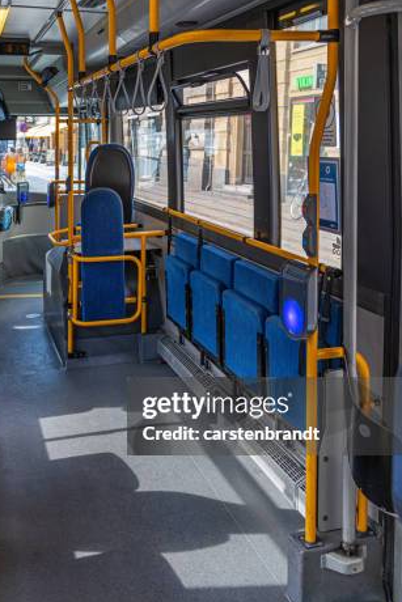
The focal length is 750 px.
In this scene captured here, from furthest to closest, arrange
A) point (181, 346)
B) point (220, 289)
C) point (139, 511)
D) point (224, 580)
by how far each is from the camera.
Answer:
point (181, 346) → point (220, 289) → point (139, 511) → point (224, 580)

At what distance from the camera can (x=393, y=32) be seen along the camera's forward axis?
2784 millimetres

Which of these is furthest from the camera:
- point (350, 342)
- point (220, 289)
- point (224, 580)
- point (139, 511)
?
point (220, 289)

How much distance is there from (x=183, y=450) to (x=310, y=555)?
1754 millimetres

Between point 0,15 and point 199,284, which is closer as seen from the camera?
point 199,284

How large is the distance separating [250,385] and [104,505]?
3.76 ft

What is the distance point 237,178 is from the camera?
197 inches

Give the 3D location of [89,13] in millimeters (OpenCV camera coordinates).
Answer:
(-928, -2397, 6202)

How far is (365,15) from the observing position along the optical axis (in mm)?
2279

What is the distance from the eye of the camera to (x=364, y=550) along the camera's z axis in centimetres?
300

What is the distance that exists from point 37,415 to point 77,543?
5.65 feet

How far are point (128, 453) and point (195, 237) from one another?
5.95 ft

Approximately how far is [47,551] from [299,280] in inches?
69.7

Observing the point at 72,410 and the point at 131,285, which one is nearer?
the point at 72,410

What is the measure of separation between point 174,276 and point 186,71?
5.08 feet

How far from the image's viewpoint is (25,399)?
5444 mm

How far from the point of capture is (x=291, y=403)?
3.84 meters

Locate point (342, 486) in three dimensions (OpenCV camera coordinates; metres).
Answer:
(0.60, 0.79, 3.24)

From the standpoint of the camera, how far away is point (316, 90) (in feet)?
12.6

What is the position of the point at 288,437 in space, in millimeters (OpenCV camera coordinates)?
(493, 769, 4259)

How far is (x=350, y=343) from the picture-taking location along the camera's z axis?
266 cm

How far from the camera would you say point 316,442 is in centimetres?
298
